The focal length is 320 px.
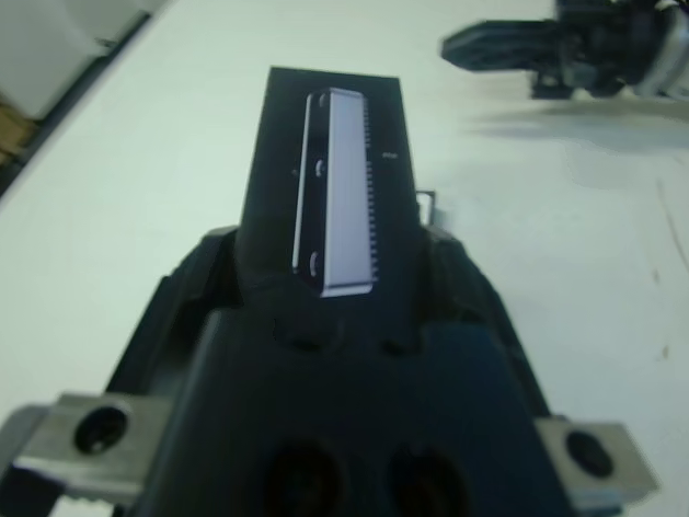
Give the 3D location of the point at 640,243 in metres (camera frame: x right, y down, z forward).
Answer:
(0.199, -0.010, 0.225)

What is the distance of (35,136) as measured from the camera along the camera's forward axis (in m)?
1.938

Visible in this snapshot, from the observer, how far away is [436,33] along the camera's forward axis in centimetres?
38.7

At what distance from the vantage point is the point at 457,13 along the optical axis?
39.7cm

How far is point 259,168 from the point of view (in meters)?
0.103

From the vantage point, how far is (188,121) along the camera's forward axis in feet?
1.392

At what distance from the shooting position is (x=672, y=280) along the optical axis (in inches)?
8.24

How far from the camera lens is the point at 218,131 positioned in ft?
1.299

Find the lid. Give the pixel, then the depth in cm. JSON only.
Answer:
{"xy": [331, 192], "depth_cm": 10.0}

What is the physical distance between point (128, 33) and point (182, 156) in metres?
2.560

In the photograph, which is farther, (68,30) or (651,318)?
(68,30)

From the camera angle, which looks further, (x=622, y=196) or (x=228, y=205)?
(x=228, y=205)

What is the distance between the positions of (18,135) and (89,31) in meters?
0.803

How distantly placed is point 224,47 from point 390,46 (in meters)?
0.279

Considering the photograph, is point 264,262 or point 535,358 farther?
point 535,358

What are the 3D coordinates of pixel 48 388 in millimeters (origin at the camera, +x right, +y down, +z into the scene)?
(-267, 118, 274)

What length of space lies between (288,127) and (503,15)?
0.401m

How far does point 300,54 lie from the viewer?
437 millimetres
